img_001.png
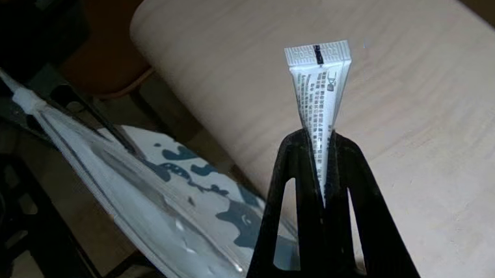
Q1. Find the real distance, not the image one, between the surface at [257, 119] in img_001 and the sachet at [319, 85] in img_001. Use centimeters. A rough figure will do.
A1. 22

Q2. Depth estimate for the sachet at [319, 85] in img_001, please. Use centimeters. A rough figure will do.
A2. 11

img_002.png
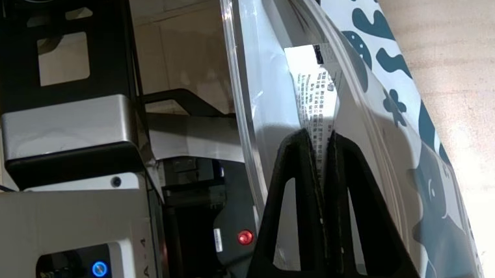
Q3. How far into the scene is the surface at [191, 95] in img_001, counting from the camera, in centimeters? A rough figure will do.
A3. 35

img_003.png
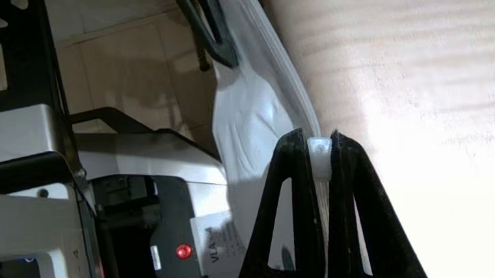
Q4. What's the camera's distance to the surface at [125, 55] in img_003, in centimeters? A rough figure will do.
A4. 113

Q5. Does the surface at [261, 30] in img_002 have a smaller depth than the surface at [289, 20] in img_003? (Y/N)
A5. Y

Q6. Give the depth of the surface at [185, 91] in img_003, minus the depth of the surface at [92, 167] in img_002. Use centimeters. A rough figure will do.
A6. 62

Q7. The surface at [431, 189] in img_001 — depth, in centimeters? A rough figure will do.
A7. 28

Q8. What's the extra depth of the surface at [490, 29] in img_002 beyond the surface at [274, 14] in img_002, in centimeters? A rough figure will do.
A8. 10

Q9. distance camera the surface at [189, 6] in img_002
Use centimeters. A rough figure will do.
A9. 115

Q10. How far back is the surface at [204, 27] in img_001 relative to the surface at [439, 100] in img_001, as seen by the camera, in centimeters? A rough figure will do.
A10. 7

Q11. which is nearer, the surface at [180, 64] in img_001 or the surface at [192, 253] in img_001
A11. surface at [192, 253] in img_001

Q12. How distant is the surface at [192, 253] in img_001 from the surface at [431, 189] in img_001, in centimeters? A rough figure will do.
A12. 18

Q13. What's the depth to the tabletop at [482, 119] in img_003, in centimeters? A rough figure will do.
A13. 24

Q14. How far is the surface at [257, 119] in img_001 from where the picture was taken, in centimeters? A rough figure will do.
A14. 32

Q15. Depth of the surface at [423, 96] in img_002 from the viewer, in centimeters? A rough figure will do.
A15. 23

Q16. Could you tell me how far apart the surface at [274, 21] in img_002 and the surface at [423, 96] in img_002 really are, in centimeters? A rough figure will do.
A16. 14

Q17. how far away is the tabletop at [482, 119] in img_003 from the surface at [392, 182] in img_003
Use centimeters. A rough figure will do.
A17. 7

